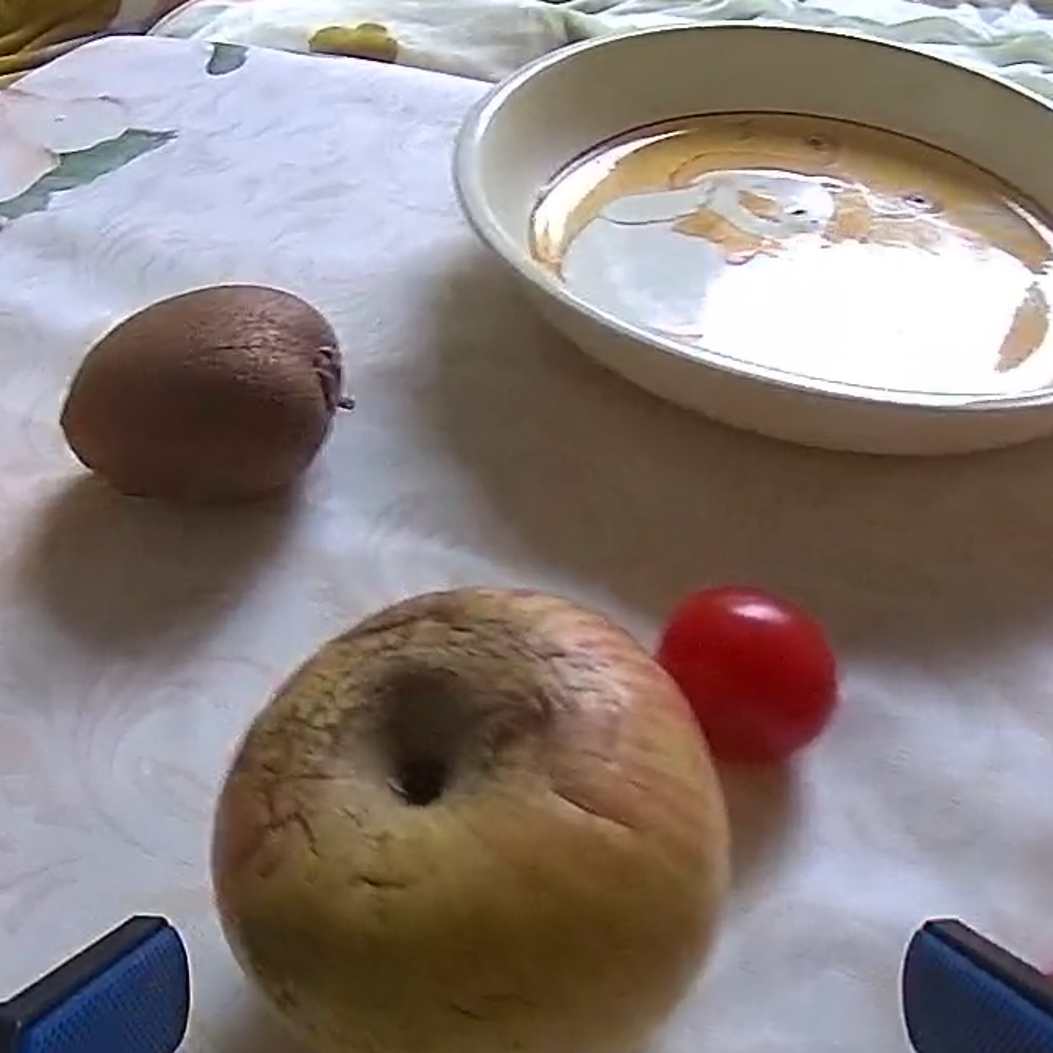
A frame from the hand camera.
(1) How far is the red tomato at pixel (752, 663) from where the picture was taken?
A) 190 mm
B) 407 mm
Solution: A) 190 mm
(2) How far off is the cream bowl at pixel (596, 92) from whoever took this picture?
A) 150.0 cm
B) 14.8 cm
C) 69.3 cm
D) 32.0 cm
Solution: D) 32.0 cm
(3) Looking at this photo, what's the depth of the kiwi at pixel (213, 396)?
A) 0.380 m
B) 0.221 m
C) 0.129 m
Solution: B) 0.221 m
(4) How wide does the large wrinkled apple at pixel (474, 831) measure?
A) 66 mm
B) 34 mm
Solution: A) 66 mm
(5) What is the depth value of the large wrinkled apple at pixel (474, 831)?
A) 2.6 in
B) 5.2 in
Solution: B) 5.2 in
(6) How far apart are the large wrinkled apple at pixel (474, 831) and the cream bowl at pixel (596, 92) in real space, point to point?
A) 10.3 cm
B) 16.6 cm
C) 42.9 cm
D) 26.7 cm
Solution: D) 26.7 cm
